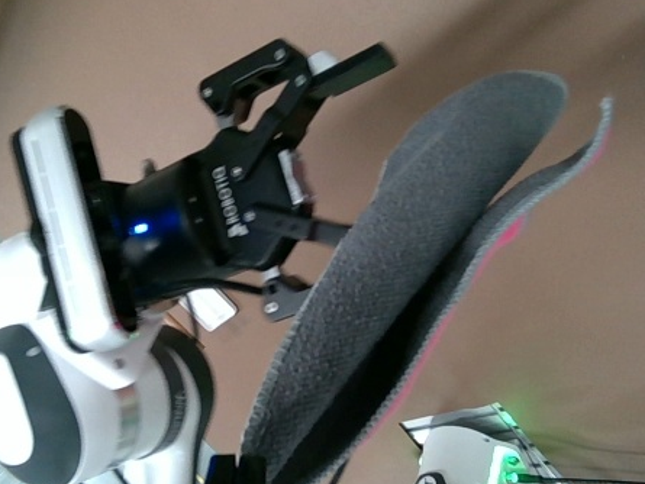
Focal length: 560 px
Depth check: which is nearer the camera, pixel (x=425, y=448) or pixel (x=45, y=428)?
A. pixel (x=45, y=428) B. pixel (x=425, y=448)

A

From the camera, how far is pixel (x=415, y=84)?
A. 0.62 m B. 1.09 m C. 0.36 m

A

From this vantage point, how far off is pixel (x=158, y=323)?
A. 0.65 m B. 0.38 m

B

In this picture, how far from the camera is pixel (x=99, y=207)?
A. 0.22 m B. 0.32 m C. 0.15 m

B

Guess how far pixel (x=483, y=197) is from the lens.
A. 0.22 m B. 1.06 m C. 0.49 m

A

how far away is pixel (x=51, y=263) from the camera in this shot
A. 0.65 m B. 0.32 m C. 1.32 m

B

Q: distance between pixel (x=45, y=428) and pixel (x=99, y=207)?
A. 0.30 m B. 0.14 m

B

